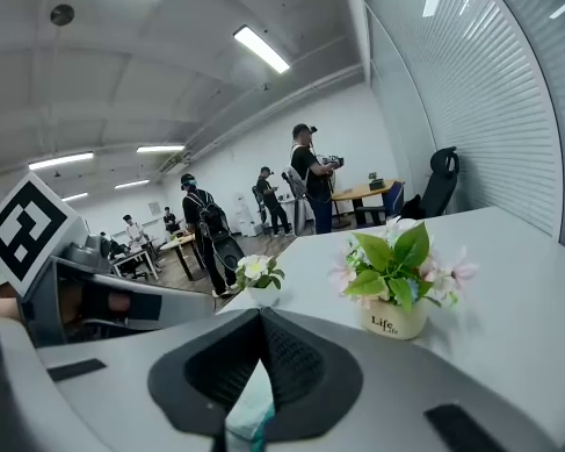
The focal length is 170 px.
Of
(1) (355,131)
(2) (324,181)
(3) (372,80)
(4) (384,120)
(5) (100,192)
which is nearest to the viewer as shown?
(2) (324,181)

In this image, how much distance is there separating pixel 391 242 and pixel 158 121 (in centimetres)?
473.6

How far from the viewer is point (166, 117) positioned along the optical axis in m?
3.067

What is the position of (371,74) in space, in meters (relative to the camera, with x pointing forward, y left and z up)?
(2.178, -1.509, 2.387)

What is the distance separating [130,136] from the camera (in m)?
2.949

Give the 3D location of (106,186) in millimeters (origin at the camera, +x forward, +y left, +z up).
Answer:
(3918, 5605, 1277)

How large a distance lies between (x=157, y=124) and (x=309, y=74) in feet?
11.586

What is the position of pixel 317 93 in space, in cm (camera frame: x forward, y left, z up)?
(315.7, -79.3, 274.6)

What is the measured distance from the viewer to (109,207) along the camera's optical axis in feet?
13.079

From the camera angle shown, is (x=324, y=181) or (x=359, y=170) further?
(x=359, y=170)

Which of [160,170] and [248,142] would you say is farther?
[160,170]

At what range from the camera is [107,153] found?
289.8cm

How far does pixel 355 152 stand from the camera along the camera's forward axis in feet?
10.357

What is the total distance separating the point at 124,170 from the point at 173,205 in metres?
2.010

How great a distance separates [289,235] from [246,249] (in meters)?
0.969

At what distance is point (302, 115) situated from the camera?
3.418m

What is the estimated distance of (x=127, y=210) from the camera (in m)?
4.380

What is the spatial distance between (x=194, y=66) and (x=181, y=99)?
35.24 inches

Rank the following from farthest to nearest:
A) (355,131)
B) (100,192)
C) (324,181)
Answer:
(100,192), (355,131), (324,181)

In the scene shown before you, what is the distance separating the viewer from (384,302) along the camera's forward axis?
0.847 ft

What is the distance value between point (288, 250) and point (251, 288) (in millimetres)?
420

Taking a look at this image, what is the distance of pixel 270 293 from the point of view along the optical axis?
44.7cm
